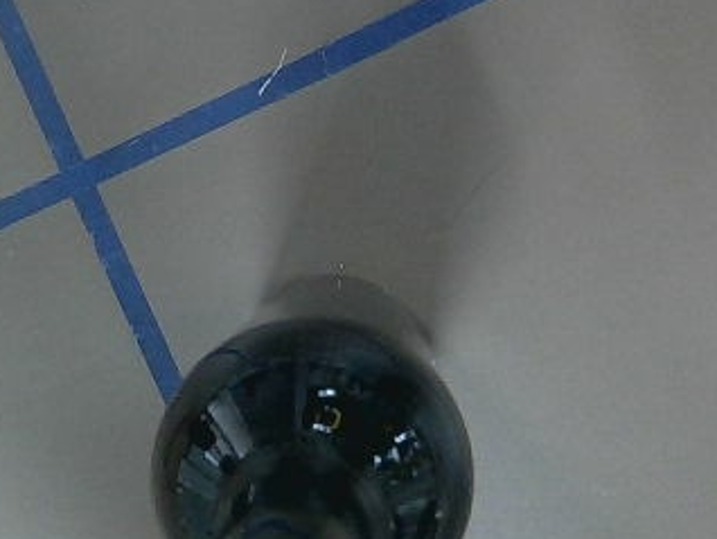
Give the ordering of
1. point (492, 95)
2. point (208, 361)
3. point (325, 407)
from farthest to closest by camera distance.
point (492, 95) > point (208, 361) > point (325, 407)

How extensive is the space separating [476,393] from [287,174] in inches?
4.10

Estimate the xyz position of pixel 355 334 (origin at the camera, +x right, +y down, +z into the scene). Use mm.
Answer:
(-1, 15, 233)

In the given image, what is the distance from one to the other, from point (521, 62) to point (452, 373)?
0.367 ft

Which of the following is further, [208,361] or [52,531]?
[52,531]

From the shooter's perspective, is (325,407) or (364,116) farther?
(364,116)

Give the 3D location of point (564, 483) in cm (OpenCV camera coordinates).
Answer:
(7.4, 7.8, 38.2)

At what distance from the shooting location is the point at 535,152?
371mm

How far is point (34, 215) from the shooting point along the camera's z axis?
37.7 cm

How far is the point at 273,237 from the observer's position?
37.6cm

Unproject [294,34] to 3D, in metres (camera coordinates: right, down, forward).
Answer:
(-0.023, -0.082, 0.369)

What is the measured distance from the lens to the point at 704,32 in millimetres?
366

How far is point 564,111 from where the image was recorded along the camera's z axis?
0.369m

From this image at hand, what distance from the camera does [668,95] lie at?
1.208 feet

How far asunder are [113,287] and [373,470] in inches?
7.74

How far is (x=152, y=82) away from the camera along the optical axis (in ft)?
1.219

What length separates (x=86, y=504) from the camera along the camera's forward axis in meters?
0.387

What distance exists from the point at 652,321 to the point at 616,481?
0.194 ft

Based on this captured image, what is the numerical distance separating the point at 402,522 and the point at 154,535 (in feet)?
0.662

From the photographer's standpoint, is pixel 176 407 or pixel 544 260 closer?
pixel 176 407

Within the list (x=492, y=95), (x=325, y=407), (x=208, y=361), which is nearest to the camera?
(x=325, y=407)

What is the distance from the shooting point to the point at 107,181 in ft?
1.231

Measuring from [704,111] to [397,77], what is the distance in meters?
0.105
